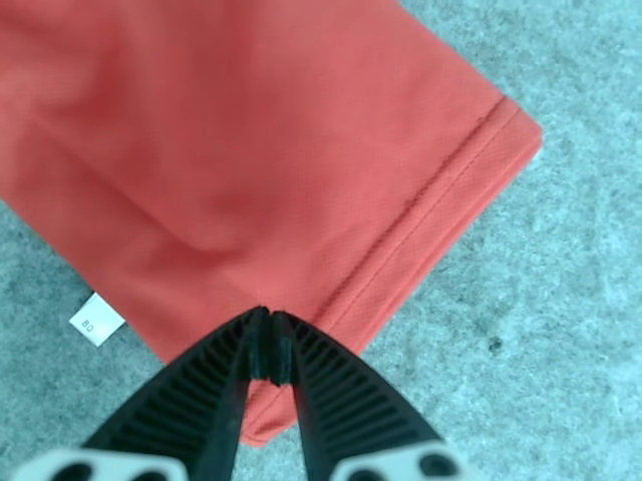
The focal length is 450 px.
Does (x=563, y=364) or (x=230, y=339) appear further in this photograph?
(x=563, y=364)

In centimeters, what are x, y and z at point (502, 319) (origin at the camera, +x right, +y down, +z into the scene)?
(7.1, 3.2, 17.4)

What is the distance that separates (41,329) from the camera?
6.57 inches

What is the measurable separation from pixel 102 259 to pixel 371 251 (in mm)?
96

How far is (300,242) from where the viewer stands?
6.58 inches

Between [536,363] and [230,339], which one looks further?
[536,363]

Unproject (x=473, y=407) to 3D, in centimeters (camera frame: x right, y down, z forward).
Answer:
(6.0, 6.5, 17.3)

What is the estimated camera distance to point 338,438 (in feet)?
0.271

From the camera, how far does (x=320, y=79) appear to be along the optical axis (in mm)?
165

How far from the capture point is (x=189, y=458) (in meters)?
0.079

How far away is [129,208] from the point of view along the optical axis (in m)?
0.164

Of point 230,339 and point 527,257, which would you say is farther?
point 527,257

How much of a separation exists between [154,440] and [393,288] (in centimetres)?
10.4

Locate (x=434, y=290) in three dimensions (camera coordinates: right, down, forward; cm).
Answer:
(4.6, 2.1, 17.3)

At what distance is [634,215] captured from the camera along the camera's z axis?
17.7 centimetres

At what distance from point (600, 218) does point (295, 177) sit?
119 mm

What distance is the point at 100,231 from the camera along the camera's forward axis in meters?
0.163

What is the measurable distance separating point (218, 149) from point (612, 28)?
6.31 inches

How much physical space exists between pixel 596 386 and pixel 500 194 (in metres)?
0.082

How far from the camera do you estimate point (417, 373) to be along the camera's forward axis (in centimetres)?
17.2
